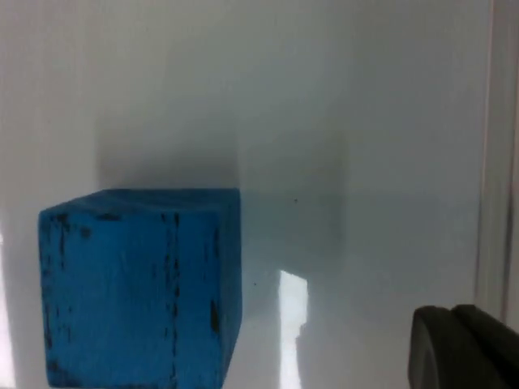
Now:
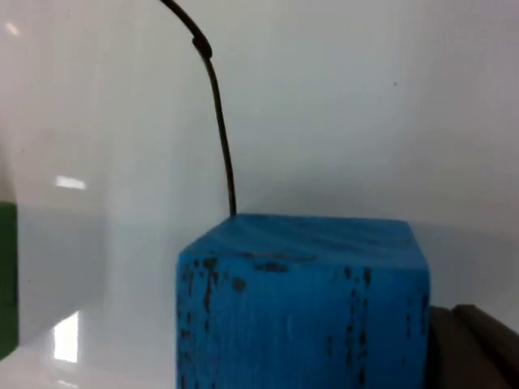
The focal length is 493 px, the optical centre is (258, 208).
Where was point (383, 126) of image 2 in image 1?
[65, 146]
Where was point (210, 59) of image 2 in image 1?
out of view
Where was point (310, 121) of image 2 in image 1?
[12, 146]
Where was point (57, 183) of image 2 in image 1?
out of view
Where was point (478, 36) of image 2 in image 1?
[118, 77]
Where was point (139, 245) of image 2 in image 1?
out of view
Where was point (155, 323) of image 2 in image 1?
out of view
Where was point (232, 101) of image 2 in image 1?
out of view
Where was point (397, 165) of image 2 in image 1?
[80, 174]
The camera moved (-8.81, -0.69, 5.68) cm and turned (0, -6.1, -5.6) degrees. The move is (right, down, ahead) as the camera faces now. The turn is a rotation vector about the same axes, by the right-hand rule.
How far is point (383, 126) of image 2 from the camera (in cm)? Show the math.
Match in image 1: (65, 146)
Lens distortion: small
Corrected for the turn = (65, 146) rotated by (0, 6.1, 5.6) degrees = (130, 133)
Parallax in x = 130 - 383 = -253 px
Pixels from centre = 130 - 258 = -128 px
Depth = (focal length * move right - pixels from centre * move ahead) / parallax = (493 * (-8.81) - (-128) * 5.68) / (-253) = (-4343.33 - (-727.04)) / (-253) = -3616.29 / (-253) = 14.3 cm
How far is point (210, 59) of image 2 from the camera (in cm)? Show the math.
Match in image 1: out of view, so can't triangulate
Estimated depth: about 15.3 cm
